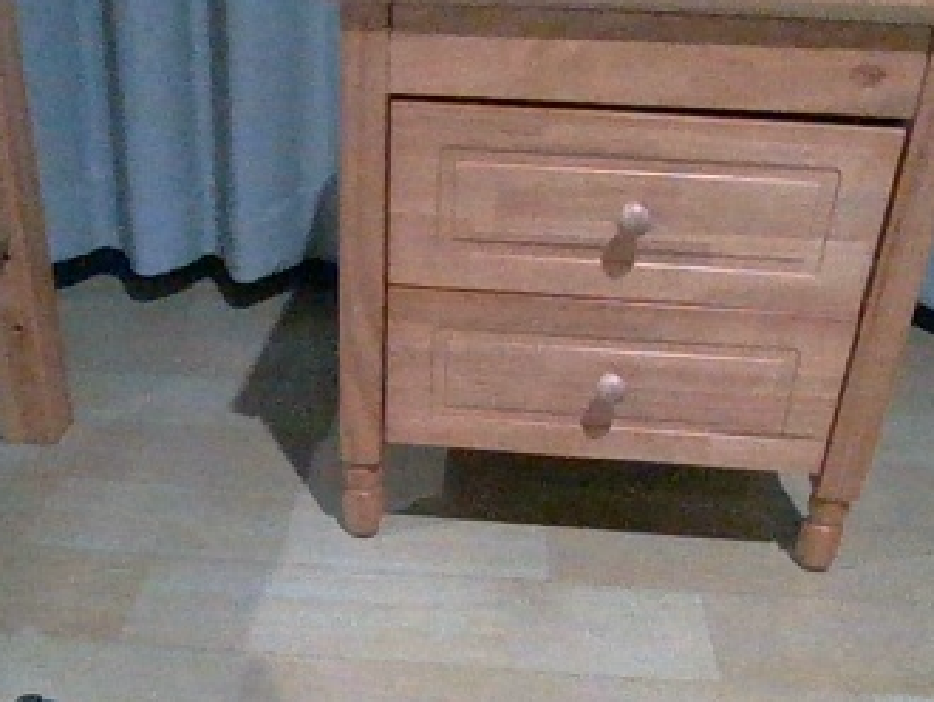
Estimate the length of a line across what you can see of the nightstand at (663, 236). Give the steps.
Physical size ≈ 42.7 cm
Edge pixels: (339, 213), (926, 256)
Apparent size = √((926 − 339)² + (256 − 213)²) = 589 px
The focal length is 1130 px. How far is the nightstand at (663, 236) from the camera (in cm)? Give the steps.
Depth = focal length × physical size / apparent size = 1130 × 42.7 / 589 = 81.9 cm
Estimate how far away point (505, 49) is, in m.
0.77
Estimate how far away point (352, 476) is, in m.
0.98
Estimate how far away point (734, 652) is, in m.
0.91
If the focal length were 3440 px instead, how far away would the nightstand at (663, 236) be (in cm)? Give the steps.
Depth = focal length × physical size / apparent size = 3440 × 42.7 / 589 = 249.4 cm
